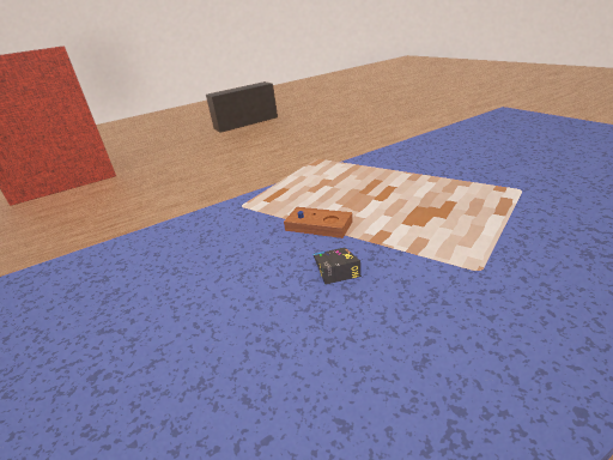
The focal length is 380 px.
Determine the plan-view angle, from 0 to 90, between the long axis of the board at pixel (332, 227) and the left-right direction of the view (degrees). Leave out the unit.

23

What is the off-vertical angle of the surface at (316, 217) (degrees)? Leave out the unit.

90

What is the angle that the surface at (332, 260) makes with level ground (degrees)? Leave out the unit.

19

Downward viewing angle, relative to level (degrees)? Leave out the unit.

31

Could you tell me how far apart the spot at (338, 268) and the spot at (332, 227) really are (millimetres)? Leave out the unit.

107

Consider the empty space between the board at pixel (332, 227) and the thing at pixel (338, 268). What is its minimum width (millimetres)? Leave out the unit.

24

